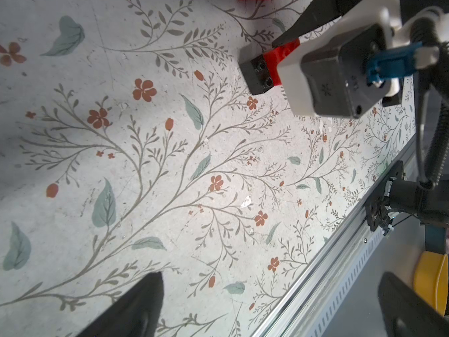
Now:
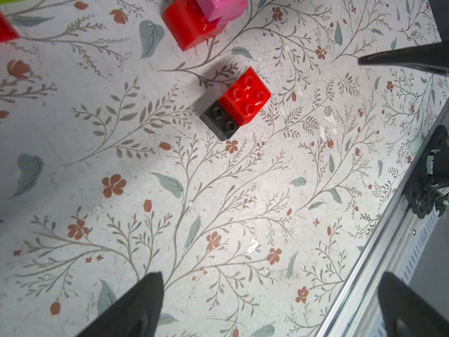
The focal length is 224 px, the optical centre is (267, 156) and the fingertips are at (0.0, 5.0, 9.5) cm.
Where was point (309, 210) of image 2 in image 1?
[296, 188]
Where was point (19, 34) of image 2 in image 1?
out of view
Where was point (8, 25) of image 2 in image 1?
out of view
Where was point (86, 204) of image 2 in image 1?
[113, 96]
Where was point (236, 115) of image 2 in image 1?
[274, 75]
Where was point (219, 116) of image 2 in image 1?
[260, 69]
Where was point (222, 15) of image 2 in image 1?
out of view
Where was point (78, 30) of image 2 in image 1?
out of view
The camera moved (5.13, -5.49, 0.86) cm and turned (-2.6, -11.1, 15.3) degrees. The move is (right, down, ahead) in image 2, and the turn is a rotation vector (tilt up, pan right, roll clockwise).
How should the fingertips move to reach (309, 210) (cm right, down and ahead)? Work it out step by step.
In image 1: (296, 188)
Lens distortion: small
Without the rotation = (296, 188) rotated by (2.6, 11.1, -15.3) degrees = (348, 164)
Parallax in y = 164 - 210 = -46 px
Pixels from centre = 164 - 156 = 8 px
Depth = (focal length * move down - pixels from centre * move ahead) / parallax = (224 * (-5.49) - 8 * 0.86) / (-46) = (-1229.76 - 6.88) / (-46) = -1236.64 / (-46) = 26.9 cm
Right of the camera ≈ 5.0 cm
Down from the camera ≈ 6.0 cm
From the fingertips = (right, down, depth) - fingertips = (5.0, 6.0, 26.9) - (0.0, 5.0, 9.5) = (5.0, 1.0, 17.4) cm
Is that point where the fingertips would close? no
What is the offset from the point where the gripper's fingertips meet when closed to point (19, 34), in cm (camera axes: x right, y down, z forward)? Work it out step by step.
In image 1: out of view, so can't triangulate
Depth by eye ≈ 15.3 cm
Right of the camera ≈ -17.0 cm
Down from the camera ≈ -7.9 cm
From the fingertips = (right, down, depth) - fingertips = (-17.0, -7.9, 15.3) - (0.0, 5.0, 9.5) = (-17.0, -12.9, 5.8) cm
Is that point where the fingertips would close? no
